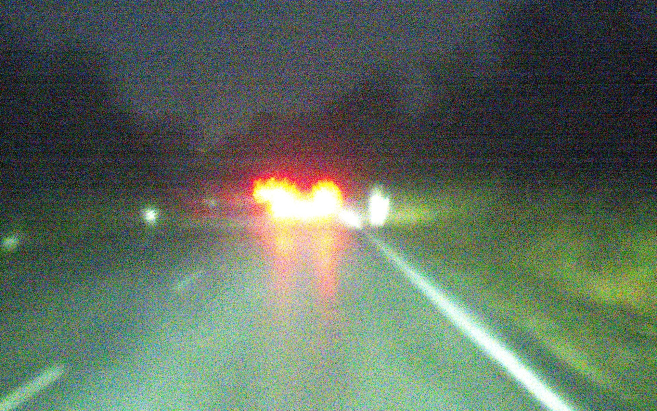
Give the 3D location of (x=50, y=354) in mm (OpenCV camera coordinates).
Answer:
(-2452, 1351, 10403)

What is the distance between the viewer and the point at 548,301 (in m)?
15.4

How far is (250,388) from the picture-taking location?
8719 millimetres

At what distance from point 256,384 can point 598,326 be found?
561cm

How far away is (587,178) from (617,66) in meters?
3.70

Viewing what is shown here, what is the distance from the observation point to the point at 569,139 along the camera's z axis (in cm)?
3639

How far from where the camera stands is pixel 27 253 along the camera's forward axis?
27718 millimetres

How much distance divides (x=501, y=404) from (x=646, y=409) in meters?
0.99

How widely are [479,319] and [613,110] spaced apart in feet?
63.8

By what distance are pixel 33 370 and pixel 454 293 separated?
7.68m

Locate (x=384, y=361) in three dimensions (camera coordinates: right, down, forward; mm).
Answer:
(504, 1375, 10133)

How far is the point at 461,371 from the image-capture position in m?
9.65

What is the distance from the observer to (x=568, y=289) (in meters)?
17.2

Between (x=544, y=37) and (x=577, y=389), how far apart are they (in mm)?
27116

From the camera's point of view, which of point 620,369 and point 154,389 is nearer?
point 154,389

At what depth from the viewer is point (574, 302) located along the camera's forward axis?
15268 millimetres

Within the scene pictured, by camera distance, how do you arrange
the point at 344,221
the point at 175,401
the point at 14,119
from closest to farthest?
1. the point at 175,401
2. the point at 344,221
3. the point at 14,119

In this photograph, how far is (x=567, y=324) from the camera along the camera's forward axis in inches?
498

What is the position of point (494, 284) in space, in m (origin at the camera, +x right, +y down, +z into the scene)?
(2.48, 1.22, 17.30)

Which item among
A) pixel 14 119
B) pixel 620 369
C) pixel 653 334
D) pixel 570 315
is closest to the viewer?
pixel 620 369

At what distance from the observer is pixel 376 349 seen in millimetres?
10934

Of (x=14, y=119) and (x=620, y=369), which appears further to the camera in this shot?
(x=14, y=119)

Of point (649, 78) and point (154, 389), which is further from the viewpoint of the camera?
point (649, 78)
